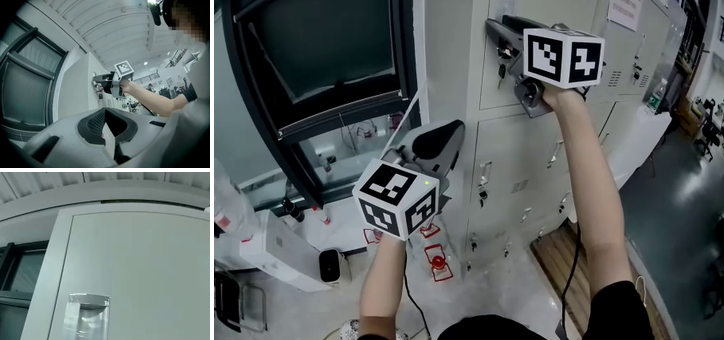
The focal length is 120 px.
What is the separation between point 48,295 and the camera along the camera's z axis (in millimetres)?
118

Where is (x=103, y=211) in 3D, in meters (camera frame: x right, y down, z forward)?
(0.000, -0.074, 0.220)

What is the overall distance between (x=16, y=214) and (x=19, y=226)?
13.2 centimetres

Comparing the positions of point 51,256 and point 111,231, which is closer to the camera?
point 51,256

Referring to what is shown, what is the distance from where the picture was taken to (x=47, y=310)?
106mm

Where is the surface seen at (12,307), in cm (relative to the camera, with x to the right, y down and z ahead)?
(-77.8, 42.6, 79.7)

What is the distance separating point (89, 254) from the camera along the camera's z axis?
0.158 meters

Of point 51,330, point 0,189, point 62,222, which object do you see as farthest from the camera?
point 0,189

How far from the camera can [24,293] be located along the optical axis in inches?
32.39

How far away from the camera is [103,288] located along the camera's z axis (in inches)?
5.42

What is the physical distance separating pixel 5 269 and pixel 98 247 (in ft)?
4.408

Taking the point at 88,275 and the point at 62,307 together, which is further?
the point at 88,275

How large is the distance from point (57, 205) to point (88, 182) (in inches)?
14.02

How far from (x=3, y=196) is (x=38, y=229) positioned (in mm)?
603

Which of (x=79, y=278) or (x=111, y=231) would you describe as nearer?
(x=79, y=278)

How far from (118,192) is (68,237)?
3.401ft

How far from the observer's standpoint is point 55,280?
13.1 cm

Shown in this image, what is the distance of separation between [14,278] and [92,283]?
1.387m

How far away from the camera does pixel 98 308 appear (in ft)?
0.401

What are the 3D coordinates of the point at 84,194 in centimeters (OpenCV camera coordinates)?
(-14.3, -52.2, 106.2)

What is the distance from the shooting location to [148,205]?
234 millimetres

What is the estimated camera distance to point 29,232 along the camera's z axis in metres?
1.168

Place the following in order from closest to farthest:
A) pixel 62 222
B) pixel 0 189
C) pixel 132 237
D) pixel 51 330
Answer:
pixel 51 330
pixel 132 237
pixel 62 222
pixel 0 189
